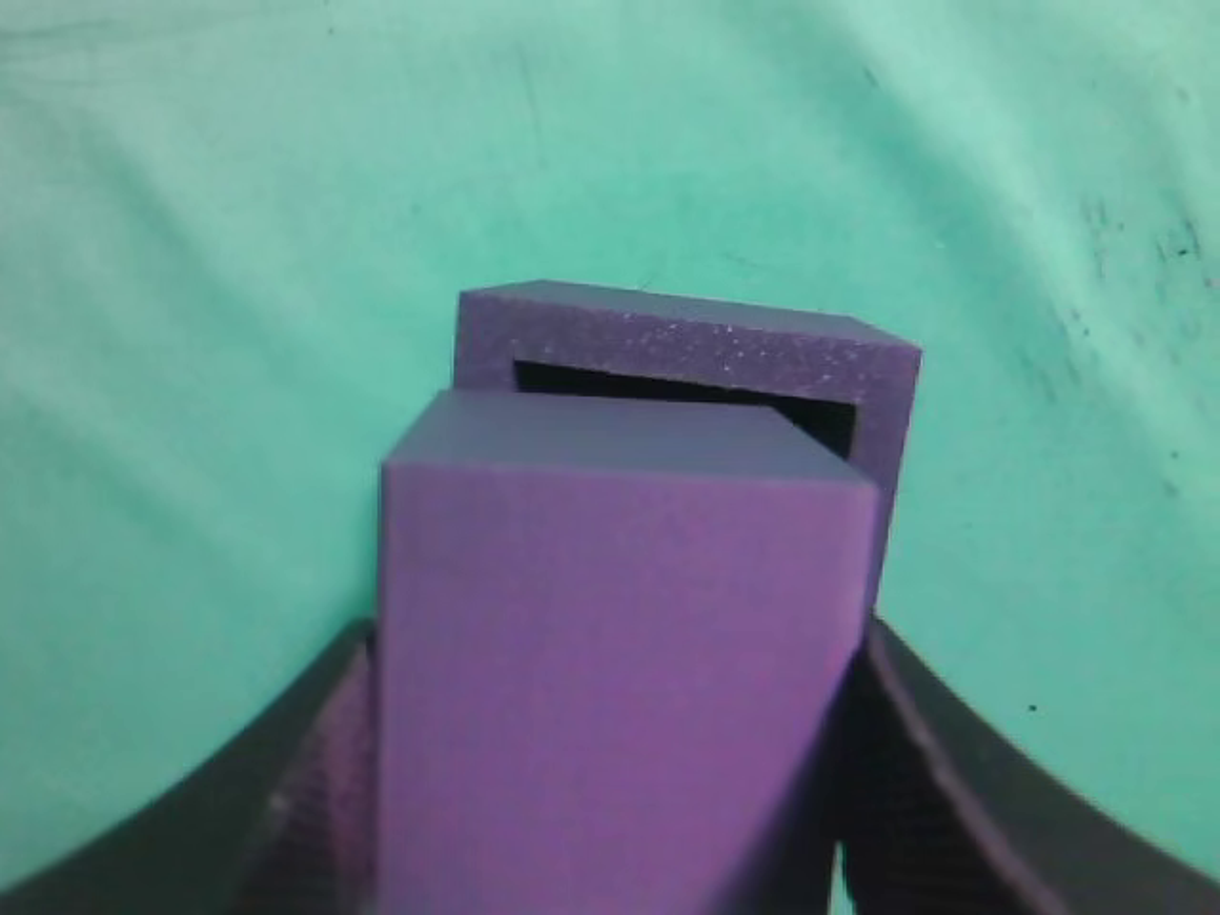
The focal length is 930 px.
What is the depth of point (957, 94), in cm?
22.3
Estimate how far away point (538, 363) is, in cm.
16.7
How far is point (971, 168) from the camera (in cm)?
22.5
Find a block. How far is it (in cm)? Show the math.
Location: (624, 582)
Edges: (378, 650), (848, 662)
Size in the image = √((848 − 378)² + (662 − 650)²) = 470 px
Actual size ≈ 5.4 cm
Depth = focal length × actual size / size in the image = 930 × 5.4 / 470 = 10.7 cm
